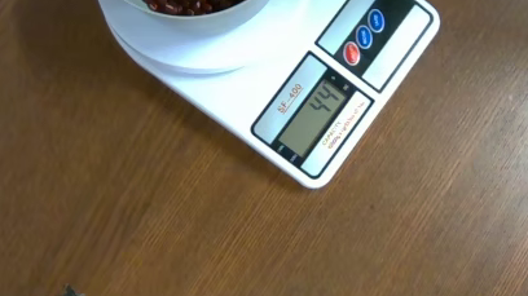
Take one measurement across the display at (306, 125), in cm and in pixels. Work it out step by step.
Actual size ~ 5.2 cm
Edges: (290, 149), (336, 86)
Size in the image = sqrt((336 - 290)**2 + (149 - 86)**2) = 78 px
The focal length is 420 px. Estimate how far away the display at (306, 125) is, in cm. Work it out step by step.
Distance = focal length * actual size / size in the image = 420 * 5.2 / 78 = 28.0 cm
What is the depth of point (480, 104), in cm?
30.0
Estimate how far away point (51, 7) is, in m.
0.310
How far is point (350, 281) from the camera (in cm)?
28.7
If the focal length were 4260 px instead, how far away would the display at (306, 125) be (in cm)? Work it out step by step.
Distance = focal length * actual size / size in the image = 4260 * 5.2 / 78 = 284.0 cm
